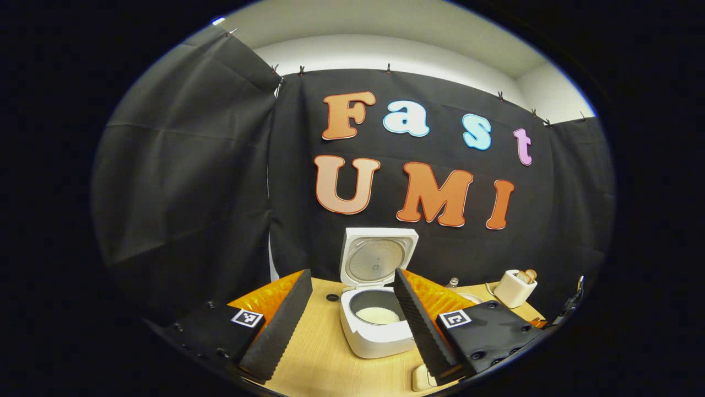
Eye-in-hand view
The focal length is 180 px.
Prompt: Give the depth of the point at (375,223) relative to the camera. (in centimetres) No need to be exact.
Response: 84 cm

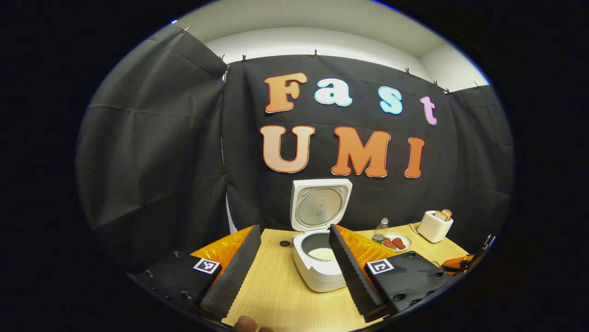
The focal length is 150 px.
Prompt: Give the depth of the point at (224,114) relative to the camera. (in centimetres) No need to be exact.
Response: 89 cm

